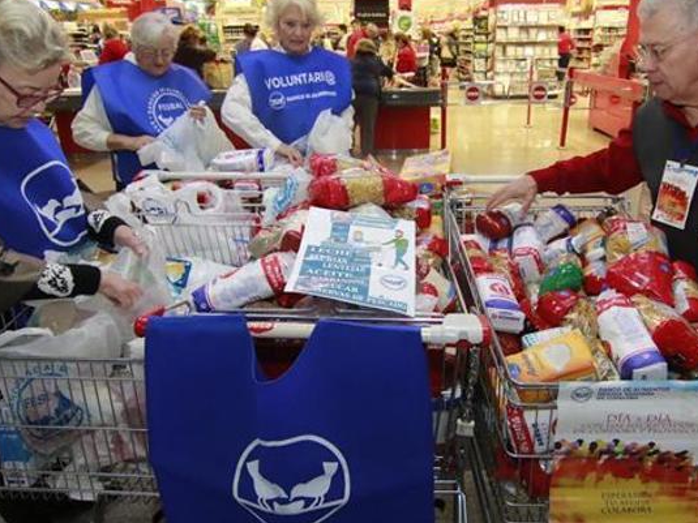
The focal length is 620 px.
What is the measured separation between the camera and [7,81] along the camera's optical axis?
1444mm

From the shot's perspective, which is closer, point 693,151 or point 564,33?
point 693,151

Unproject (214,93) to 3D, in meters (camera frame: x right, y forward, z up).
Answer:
(-1.58, 7.47, 2.00)

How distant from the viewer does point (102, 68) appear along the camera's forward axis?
9.80ft

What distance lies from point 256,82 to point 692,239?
2146mm

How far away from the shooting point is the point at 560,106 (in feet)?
46.0

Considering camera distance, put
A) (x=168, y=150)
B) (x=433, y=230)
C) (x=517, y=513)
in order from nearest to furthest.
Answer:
1. (x=517, y=513)
2. (x=433, y=230)
3. (x=168, y=150)

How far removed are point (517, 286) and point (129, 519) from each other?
1644mm

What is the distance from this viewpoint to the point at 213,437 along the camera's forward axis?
1.12 meters

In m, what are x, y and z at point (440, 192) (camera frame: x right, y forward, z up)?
(0.30, 2.01, 0.23)

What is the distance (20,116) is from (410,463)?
1196 mm

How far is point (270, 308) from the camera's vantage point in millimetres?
1271

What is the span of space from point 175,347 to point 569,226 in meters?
1.24

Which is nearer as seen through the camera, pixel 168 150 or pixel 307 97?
pixel 168 150

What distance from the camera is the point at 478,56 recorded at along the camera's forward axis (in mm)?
19799

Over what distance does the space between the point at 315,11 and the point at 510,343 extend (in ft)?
6.96

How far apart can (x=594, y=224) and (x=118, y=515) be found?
1.90 m

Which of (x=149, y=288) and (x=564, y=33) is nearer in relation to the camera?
(x=149, y=288)

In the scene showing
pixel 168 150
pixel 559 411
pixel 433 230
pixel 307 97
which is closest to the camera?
pixel 559 411

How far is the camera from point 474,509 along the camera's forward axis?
2.29 meters

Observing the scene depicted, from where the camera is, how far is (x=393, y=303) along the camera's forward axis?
3.84ft

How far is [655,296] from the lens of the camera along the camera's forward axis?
4.27 ft

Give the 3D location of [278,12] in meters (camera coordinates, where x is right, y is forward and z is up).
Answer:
(-0.32, 2.87, 1.15)
